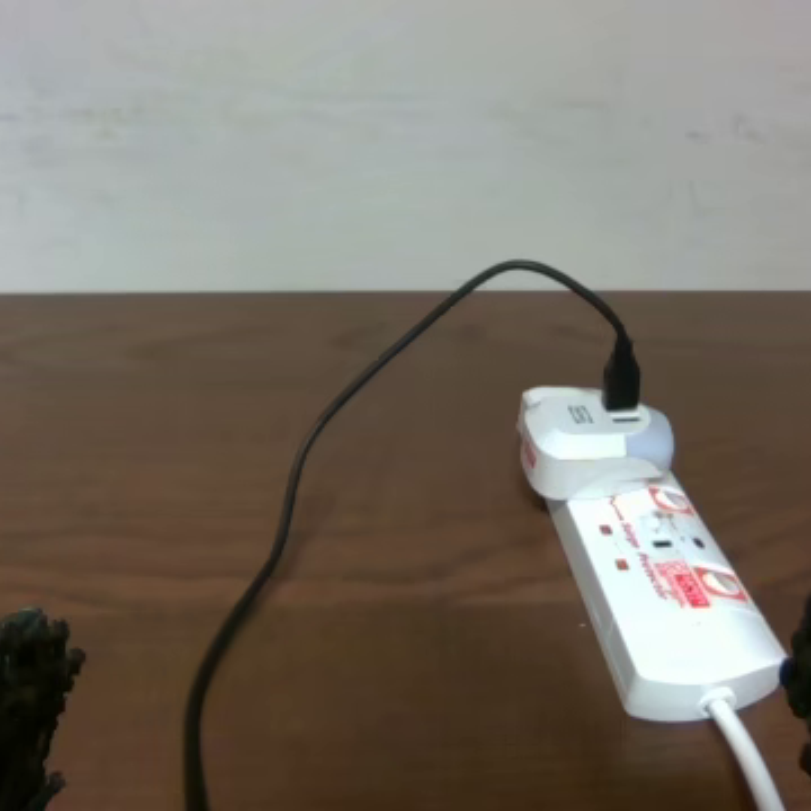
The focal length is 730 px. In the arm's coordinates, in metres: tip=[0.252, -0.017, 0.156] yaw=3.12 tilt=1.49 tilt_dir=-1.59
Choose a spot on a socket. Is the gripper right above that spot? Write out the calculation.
Socket: pixel (663, 591)
Going straight down, the gripper lands: below the image
Offset right in the image ≈ 0.103 m
Offset up in the image ≈ 0.154 m
Image right, in the arm's axes = (cos(yaw), sin(yaw)) = (cos(3.12), sin(3.12)) = (-1.000, 0.022)
Image up, in the arm's axes = (-sin(yaw), cos(yaw)) = (-0.022, -1.000)
Move = offset right · image right + offset up · image up = 0.103 · (-1.000, 0.022) + 0.154 · (-0.022, -1.000) = (-0.106, -0.152) m
Goal = tip + move = (0.252, -0.017) + (-0.106, -0.152) = (0.146, -0.169) m
Distance to move = √((-0.106)² + (-0.152)²) = 0.185 m
Lined up (within 0.02 m)? 0.185 ≥ 0.02, so no
